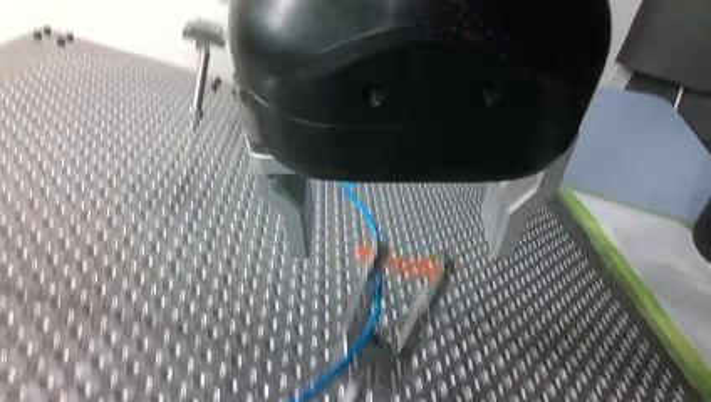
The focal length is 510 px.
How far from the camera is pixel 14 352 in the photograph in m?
0.295

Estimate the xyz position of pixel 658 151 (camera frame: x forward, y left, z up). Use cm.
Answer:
(110.4, -64.3, 13.1)

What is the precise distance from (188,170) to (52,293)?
0.705 ft

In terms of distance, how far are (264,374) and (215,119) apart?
1.355 ft

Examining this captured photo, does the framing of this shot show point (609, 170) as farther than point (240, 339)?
Yes

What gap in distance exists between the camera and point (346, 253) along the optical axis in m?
0.490

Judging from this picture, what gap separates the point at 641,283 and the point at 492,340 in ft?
1.023

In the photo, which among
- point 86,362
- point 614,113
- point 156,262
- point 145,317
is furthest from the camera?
point 614,113

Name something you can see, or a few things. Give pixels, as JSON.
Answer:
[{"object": "clip", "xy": [406, 322]}]

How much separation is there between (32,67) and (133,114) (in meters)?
0.147

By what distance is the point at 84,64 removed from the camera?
677 mm

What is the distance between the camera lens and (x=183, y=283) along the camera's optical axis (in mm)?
385

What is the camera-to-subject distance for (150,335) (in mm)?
335

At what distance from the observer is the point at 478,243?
1.956 ft

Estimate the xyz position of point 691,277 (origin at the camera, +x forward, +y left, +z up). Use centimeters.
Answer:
(72.0, -46.8, -9.2)

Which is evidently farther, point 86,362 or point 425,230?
point 425,230

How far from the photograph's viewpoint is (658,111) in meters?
1.286

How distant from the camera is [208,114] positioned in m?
0.667
